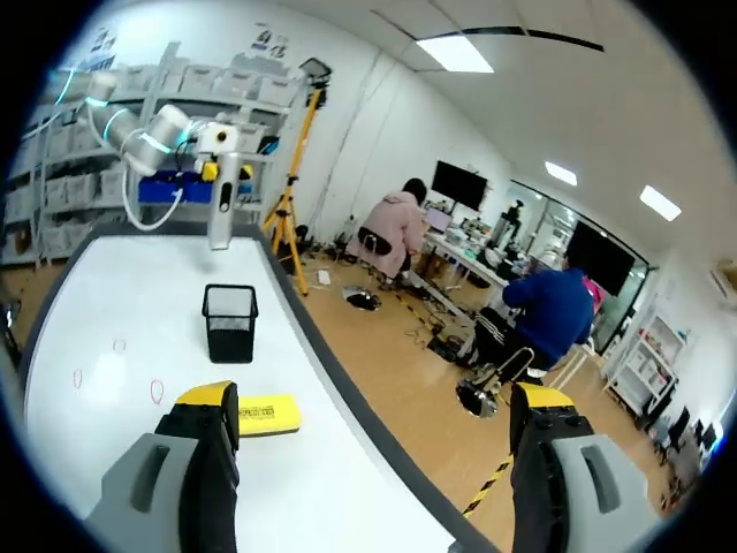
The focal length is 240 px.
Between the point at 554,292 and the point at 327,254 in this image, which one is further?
the point at 327,254

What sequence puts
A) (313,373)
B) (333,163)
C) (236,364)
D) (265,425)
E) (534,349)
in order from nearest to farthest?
(265,425), (236,364), (313,373), (534,349), (333,163)

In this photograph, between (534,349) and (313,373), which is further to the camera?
(534,349)

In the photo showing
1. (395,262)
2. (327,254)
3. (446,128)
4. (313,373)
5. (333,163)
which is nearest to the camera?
(313,373)

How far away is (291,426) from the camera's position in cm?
24.5

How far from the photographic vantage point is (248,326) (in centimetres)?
29.2

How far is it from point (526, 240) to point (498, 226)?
1.88 m

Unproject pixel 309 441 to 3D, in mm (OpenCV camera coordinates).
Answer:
(-84, 204, 254)

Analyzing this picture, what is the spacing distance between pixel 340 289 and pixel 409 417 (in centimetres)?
131.5

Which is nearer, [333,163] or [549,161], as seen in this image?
[333,163]

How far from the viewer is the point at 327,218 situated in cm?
282.7

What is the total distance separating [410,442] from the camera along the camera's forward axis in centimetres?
106.6

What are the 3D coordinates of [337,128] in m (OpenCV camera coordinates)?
(-0.405, -1.699, 2.282)

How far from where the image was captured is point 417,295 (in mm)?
2652

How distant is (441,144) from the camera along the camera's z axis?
3197 mm

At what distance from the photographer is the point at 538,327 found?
1059 millimetres

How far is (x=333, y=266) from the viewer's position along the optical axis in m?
2.58

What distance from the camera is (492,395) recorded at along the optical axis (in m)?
1.54

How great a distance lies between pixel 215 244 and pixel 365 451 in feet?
1.42

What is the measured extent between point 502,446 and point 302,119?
317.2 centimetres

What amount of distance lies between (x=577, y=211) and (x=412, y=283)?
4562 mm

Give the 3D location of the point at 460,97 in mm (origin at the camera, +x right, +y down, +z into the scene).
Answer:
(1239, -2678, 2607)

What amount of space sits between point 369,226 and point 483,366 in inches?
52.57
